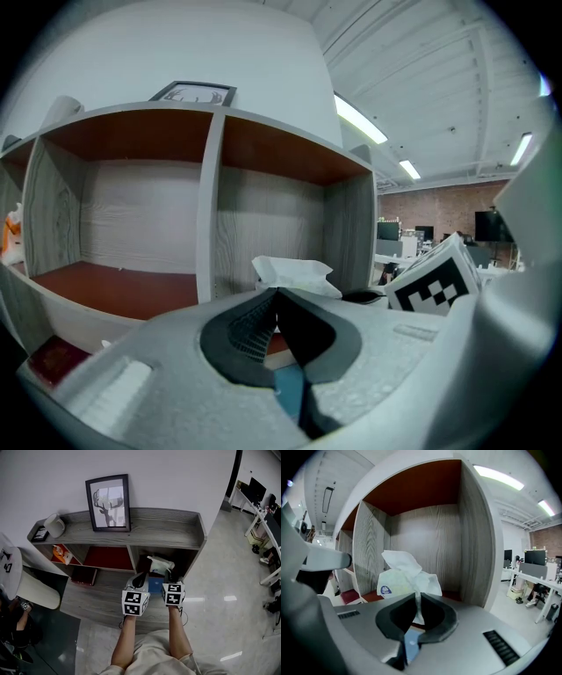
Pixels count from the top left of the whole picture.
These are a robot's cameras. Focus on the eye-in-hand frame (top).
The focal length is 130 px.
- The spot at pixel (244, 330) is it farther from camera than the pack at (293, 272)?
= nope
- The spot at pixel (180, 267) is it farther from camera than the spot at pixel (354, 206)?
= nope
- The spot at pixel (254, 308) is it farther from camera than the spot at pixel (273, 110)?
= nope
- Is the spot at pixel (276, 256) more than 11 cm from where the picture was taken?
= yep
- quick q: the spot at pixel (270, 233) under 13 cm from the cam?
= nope
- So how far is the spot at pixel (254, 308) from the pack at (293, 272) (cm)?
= 11.1
